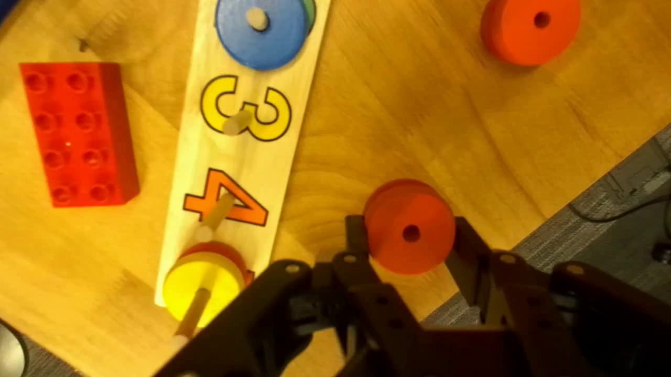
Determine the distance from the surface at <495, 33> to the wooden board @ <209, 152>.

14.0 centimeters

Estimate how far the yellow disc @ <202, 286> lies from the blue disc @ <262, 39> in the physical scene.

11.4 centimeters

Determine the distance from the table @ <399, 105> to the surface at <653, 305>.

12.8 centimeters

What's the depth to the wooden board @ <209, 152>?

18.0 centimeters

